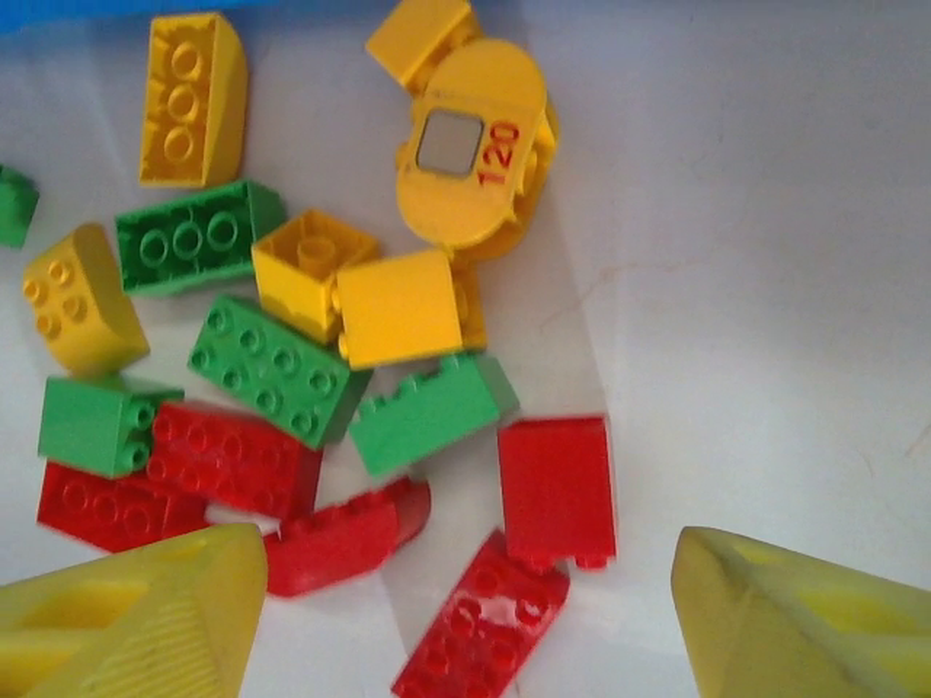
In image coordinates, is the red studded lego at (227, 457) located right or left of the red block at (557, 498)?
Left.
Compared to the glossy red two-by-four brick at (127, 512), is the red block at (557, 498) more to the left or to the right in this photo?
Right.
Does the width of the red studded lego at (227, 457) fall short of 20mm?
No.
